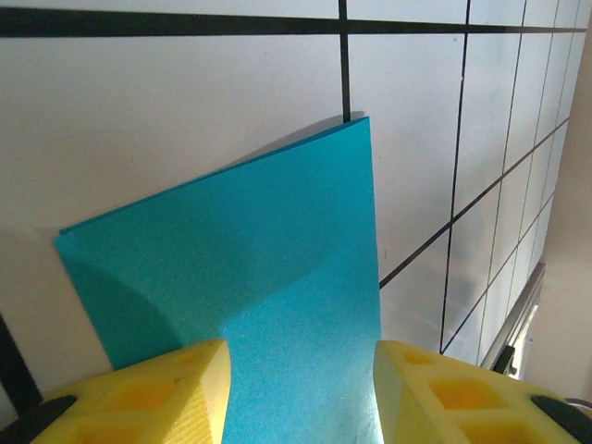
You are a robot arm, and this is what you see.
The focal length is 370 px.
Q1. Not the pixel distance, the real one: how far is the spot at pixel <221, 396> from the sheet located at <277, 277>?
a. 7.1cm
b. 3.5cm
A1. b.

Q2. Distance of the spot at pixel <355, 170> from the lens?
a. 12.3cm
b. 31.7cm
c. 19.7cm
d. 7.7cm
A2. a.

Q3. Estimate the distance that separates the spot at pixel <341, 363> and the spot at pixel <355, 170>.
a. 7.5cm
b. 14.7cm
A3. a.

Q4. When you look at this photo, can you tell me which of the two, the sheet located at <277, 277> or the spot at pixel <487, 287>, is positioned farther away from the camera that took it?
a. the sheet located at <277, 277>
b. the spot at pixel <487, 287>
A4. b.

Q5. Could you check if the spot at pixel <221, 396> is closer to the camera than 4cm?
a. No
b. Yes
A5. a.

